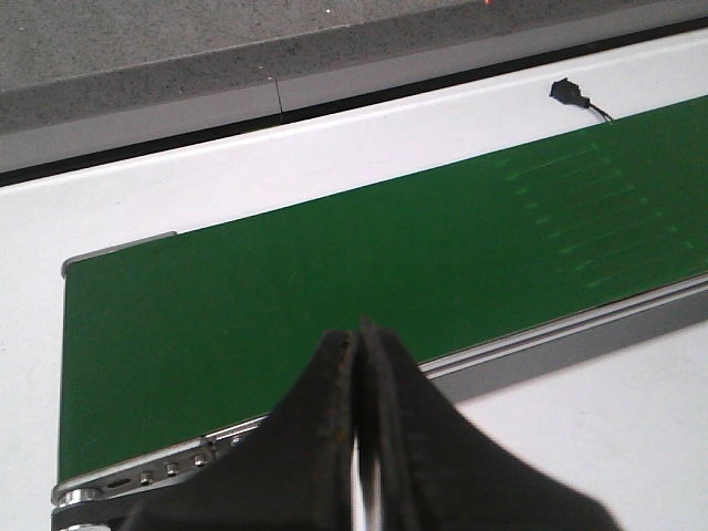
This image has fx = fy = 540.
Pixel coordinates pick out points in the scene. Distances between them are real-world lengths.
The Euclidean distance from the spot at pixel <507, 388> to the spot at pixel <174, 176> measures 35.5 cm.
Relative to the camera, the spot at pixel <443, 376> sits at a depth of 32.9 cm.
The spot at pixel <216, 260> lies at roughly 36.8 cm from the camera.
